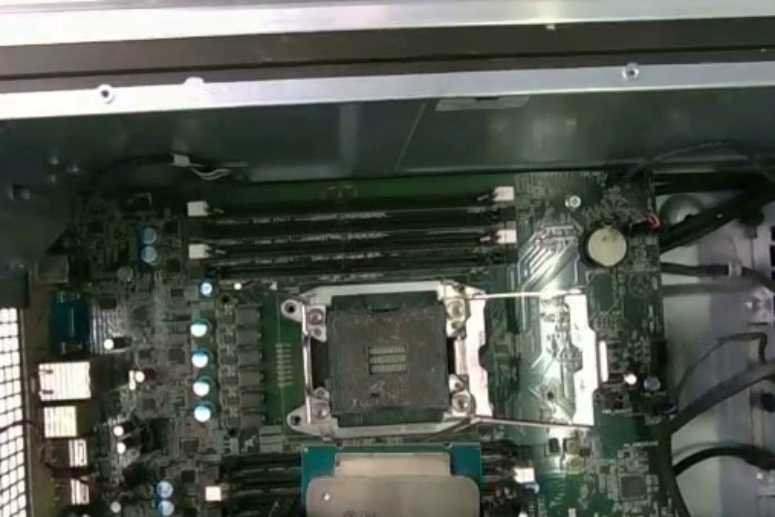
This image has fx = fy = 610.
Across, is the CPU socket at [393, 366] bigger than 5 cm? Yes.
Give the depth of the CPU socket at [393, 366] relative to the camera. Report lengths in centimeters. About 30.4 cm.
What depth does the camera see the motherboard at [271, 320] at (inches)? About 12.0 in.
